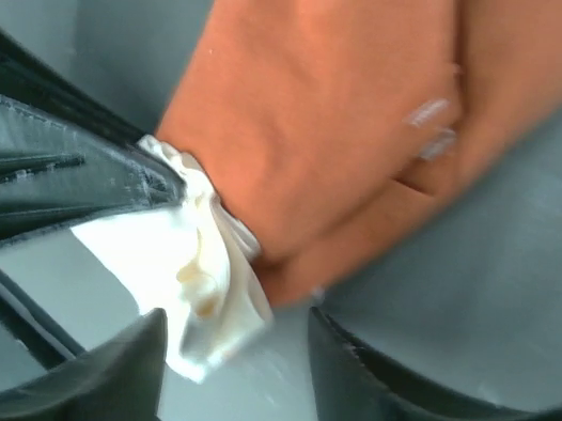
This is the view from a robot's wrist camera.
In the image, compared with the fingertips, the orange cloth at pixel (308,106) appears higher.
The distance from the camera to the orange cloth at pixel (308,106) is 11 centimetres.
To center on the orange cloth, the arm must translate right.
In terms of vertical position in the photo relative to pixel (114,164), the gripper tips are further down.
